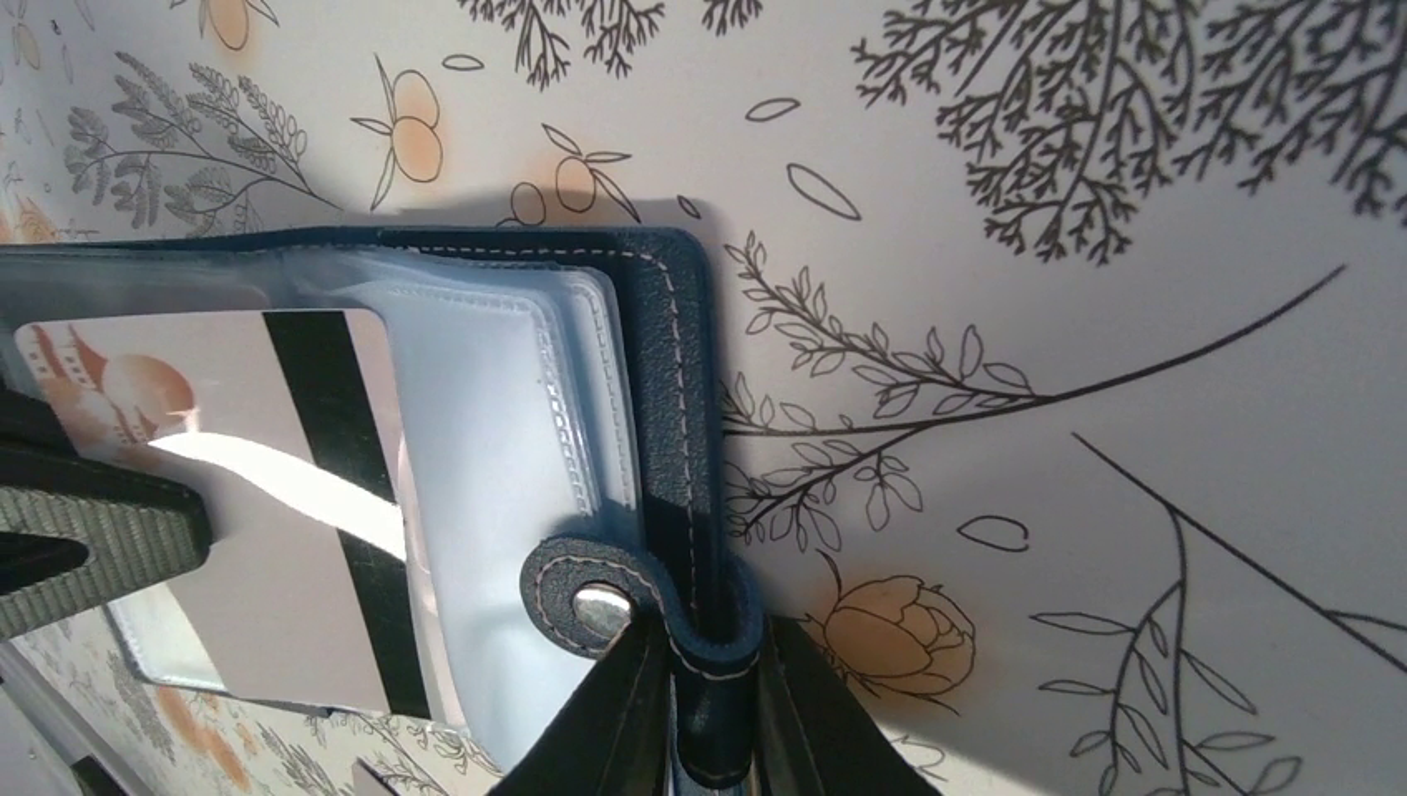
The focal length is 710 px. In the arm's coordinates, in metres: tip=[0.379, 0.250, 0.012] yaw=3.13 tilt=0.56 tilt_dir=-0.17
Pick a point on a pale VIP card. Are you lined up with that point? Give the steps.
Pale VIP card: at (218, 398)
Going straight down, the gripper lands at: (720, 657)
Error right in the picture ≈ -0.083 m
Error up in the picture ≈ 0.028 m
Picture right, in the arm's axes = (cos(yaw), sin(yaw)) = (cos(3.13), sin(3.13)) = (-1.000, 0.012)
Picture up, in the arm's axes = (-sin(yaw), cos(yaw)) = (-0.012, -1.000)
Move = error right × picture right + error up × picture up = -0.083 × (-1.000, 0.012) + 0.028 × (-0.012, -1.000) = (0.083, -0.029) m
New position = tip + move = (0.379, 0.250) + (0.083, -0.029) = (0.462, 0.221) m
Length of the move = √(0.083² + (-0.029)²) = 0.088 m
Lined up (within 0.02 m)? 0.088 ≥ 0.02, so no
